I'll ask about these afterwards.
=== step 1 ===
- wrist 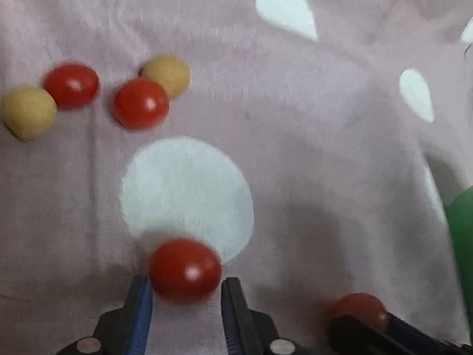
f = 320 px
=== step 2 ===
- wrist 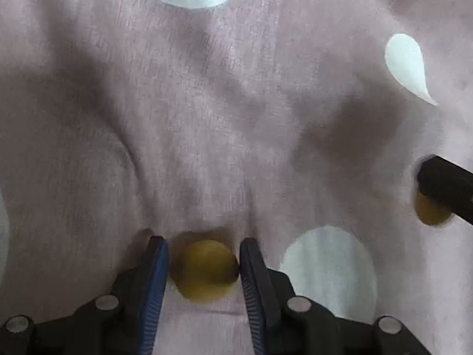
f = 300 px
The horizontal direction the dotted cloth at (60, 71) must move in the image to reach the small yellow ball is right.
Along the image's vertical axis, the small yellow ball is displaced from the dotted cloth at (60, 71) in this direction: down.
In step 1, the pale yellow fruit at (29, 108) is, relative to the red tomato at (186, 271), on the left.
